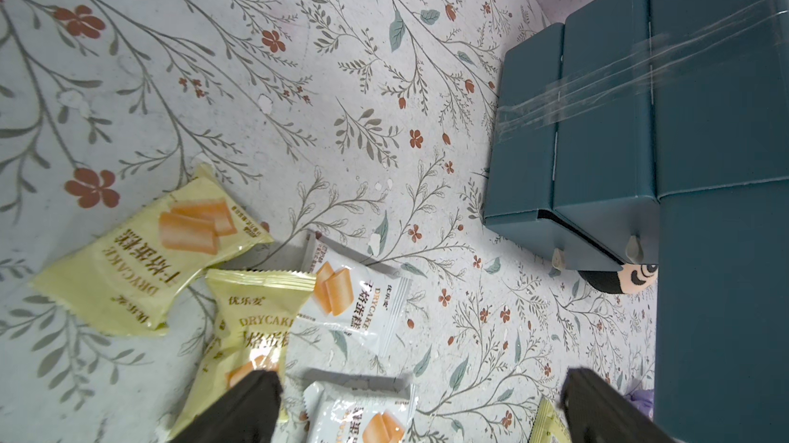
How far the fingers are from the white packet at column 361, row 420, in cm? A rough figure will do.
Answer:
roughly 14 cm
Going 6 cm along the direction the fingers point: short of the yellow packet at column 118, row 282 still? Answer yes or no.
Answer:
no
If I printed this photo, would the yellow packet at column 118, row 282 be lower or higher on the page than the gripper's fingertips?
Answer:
higher
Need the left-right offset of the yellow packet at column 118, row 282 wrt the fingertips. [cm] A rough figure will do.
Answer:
left by 13 cm
